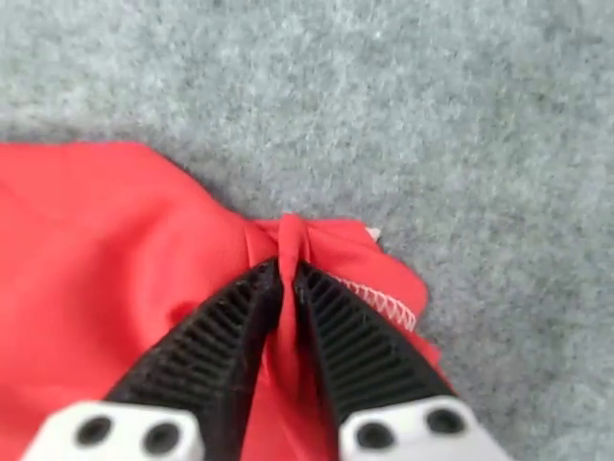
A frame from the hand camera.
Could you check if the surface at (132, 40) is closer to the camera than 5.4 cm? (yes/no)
No.
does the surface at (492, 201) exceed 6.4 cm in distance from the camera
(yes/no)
Yes.
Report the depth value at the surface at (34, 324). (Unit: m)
0.122 m.
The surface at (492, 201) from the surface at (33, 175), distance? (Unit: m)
0.131 m.
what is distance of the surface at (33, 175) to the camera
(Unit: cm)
12.0 cm.
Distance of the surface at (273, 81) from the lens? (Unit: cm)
11.9 cm.
